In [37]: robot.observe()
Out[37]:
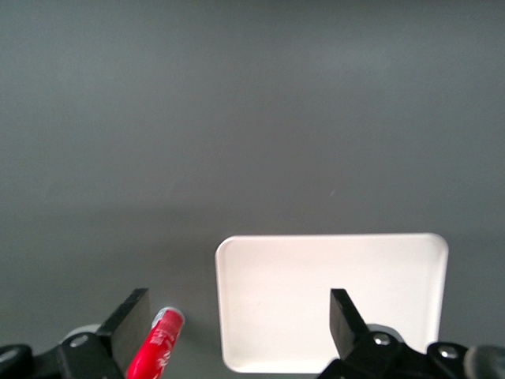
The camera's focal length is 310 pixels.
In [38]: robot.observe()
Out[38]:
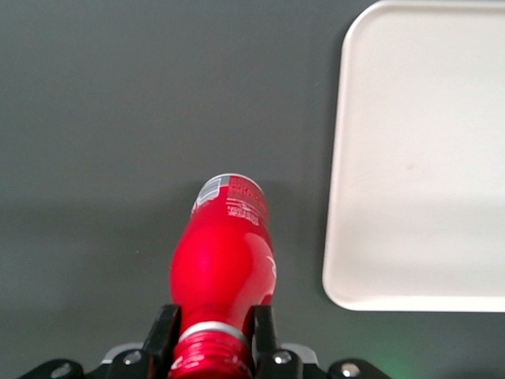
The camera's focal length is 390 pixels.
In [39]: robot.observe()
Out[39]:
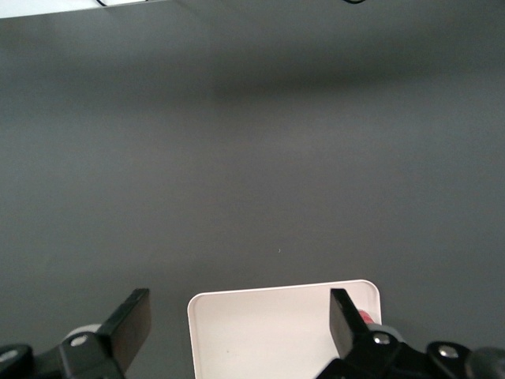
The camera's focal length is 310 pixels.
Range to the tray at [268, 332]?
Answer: 24 in
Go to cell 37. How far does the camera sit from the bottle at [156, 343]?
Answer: 18 in
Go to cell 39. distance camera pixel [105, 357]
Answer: 4 in
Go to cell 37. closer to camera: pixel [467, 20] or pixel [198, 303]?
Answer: pixel [467, 20]
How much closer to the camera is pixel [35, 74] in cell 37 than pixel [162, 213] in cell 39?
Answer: 6 in
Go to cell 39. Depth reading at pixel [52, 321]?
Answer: 24 in
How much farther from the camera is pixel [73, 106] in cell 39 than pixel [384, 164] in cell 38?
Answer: 10 in
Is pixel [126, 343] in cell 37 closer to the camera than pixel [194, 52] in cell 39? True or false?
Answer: true
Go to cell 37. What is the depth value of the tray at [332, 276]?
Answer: 20 in
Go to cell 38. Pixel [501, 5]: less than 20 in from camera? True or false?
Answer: true
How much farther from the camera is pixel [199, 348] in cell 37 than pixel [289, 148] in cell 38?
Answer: 9 in
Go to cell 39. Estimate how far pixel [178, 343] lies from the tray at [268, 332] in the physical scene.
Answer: 7 in
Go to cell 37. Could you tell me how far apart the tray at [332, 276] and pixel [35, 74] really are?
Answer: 23 in
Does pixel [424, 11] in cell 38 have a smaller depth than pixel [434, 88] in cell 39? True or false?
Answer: true
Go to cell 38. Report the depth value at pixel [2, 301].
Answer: 14 in
